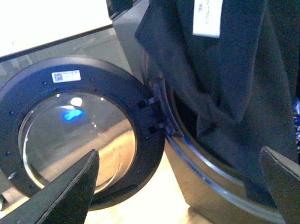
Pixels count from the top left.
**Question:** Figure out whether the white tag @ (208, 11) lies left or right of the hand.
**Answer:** Right

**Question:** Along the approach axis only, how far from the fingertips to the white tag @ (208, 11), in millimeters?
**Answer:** Roughly 107mm

